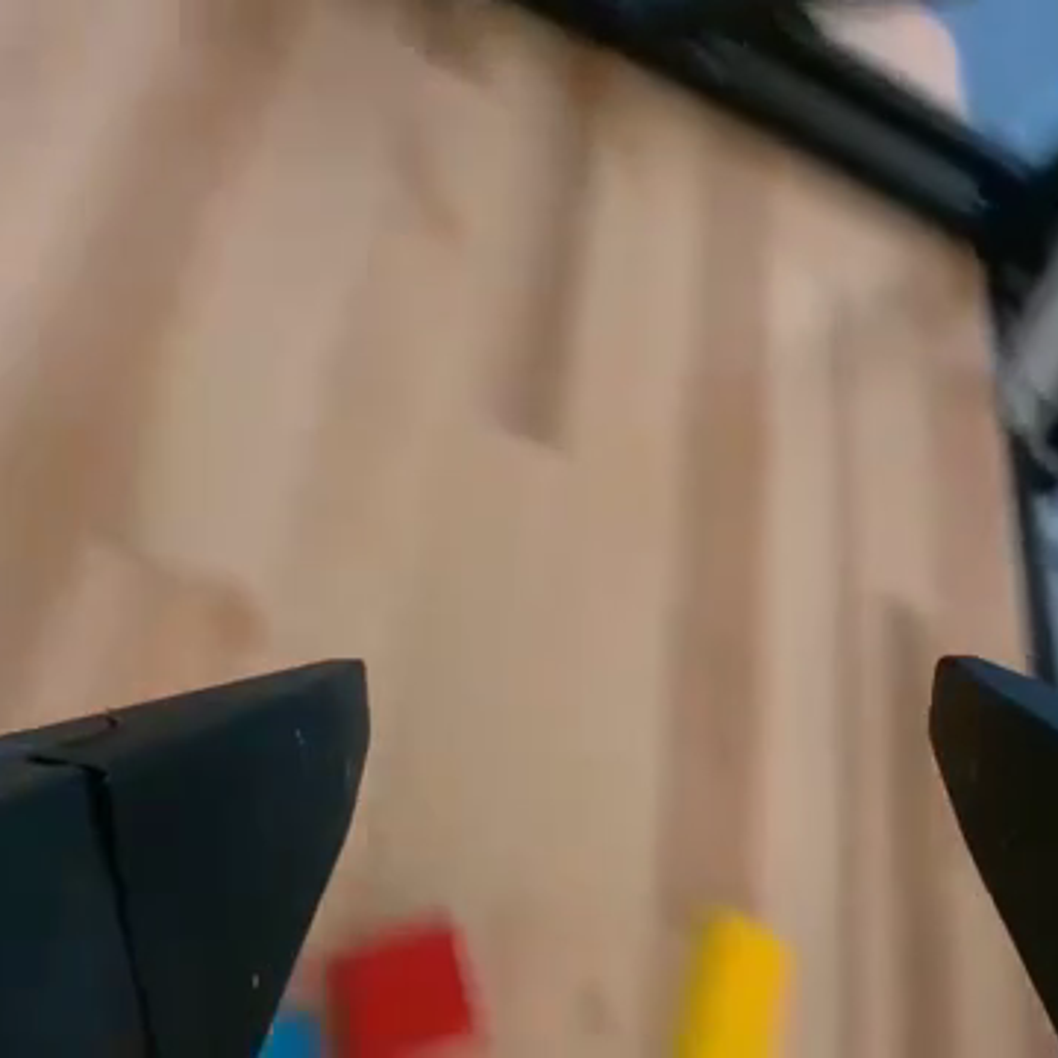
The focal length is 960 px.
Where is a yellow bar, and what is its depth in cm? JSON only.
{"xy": [727, 980], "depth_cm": 28.0}
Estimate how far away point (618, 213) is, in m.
0.397
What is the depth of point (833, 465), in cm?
40.2
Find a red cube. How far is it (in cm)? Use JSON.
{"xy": [401, 985], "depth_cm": 22.5}
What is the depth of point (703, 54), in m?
0.441
